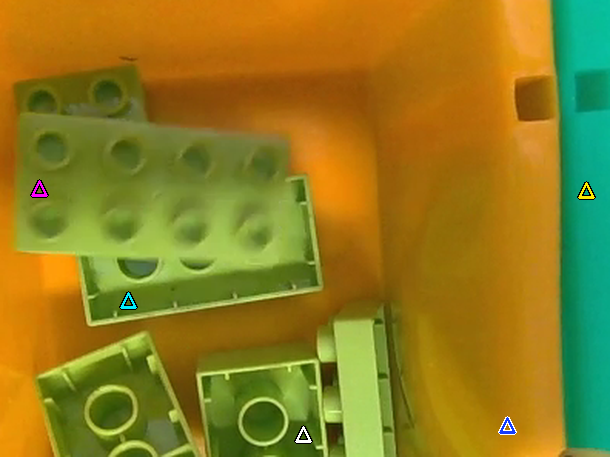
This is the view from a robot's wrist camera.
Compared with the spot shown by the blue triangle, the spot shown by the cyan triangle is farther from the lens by 1.8 inches.
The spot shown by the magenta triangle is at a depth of 5.1 inches.
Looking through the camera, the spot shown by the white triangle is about 6.0 inches away.
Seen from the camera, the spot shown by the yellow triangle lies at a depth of 4.1 inches.
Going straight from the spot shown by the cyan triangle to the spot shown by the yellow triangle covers 4.2 inches.
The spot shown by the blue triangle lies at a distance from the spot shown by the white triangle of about 2.4 inches.
